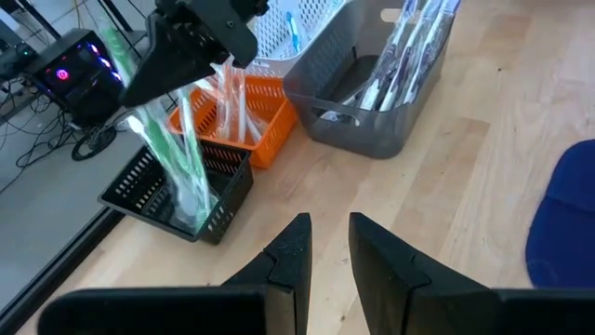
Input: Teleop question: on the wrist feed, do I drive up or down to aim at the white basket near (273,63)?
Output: up
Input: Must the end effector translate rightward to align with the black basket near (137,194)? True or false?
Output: False.
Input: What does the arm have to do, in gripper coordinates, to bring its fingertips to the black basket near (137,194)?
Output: Left: 21.2 cm, down: 10.0 cm and forward: 24.1 cm.
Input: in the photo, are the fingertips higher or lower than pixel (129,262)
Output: Higher.
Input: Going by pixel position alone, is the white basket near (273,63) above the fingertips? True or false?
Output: True.
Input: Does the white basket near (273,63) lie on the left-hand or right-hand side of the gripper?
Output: left
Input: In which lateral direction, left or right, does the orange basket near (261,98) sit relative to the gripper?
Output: left
